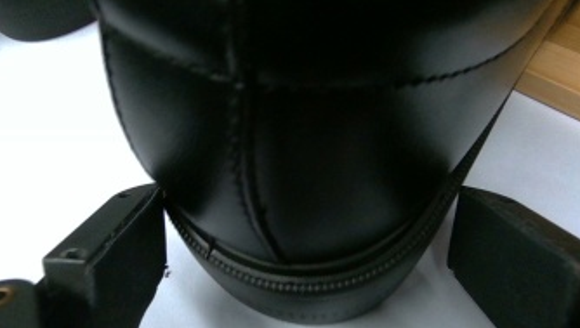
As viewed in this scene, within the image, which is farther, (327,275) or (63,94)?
(63,94)

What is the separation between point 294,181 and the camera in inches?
2.42

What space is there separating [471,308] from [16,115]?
205 mm

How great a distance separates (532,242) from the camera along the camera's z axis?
0.226ft

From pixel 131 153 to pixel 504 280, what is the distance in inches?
5.41

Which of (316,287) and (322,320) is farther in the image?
(322,320)

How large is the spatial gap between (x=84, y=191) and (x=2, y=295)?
0.098 meters

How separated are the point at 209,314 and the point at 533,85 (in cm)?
14.1

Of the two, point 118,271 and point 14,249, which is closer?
point 118,271

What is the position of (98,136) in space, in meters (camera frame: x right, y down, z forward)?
(-0.084, -0.012, 0.162)

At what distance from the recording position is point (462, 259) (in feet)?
0.291

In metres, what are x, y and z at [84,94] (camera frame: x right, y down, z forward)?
(-0.100, -0.034, 0.178)

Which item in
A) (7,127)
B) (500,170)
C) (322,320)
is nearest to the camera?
(322,320)

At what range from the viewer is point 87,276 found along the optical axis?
0.059 meters

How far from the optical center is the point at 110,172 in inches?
5.90

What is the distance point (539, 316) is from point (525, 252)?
0.011 m

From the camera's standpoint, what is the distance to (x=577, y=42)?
15.6cm

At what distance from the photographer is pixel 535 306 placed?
6.8cm

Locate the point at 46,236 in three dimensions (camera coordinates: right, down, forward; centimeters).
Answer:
(-9.2, 2.8, 13.6)

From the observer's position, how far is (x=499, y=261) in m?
0.077

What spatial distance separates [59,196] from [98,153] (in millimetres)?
23

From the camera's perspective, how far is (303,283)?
0.077 m

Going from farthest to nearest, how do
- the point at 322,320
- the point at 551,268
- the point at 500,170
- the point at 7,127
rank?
the point at 7,127
the point at 500,170
the point at 322,320
the point at 551,268
